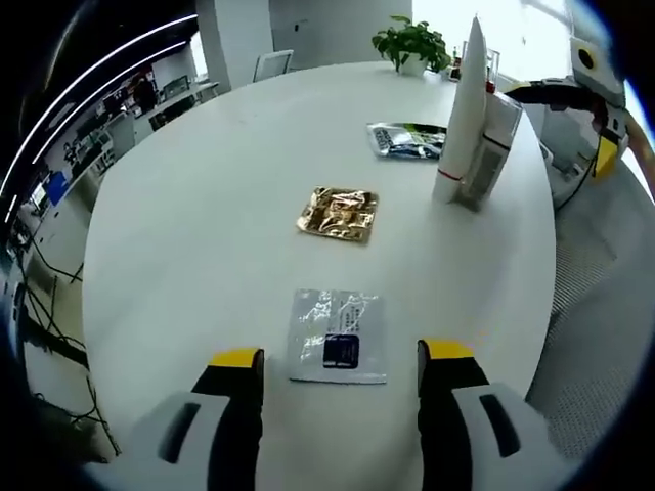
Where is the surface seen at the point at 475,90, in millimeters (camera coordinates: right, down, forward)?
(104, -112, 100)

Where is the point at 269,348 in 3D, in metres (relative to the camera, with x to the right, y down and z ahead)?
(-0.042, 0.069, 0.129)

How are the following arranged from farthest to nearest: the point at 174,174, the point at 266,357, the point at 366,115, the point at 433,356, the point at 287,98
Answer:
the point at 287,98, the point at 366,115, the point at 174,174, the point at 266,357, the point at 433,356

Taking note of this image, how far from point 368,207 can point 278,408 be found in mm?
181

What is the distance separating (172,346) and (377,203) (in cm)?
22.6

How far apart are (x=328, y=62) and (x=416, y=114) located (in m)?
2.801

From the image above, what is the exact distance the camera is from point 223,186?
0.240 metres

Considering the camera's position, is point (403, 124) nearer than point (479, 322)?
No

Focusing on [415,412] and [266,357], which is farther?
[266,357]

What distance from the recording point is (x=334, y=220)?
0.626 ft

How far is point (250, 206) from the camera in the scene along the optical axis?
0.213 meters

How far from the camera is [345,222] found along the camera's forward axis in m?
0.189

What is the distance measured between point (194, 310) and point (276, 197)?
0.448 ft

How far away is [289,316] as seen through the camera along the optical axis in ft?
0.466

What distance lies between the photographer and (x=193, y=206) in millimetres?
224

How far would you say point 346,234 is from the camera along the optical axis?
0.181 meters

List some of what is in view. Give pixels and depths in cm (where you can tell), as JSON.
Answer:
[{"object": "tabletop", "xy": [194, 235], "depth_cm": 19.4}, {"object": "clear sachet", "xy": [339, 336]}]

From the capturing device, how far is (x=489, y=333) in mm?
119
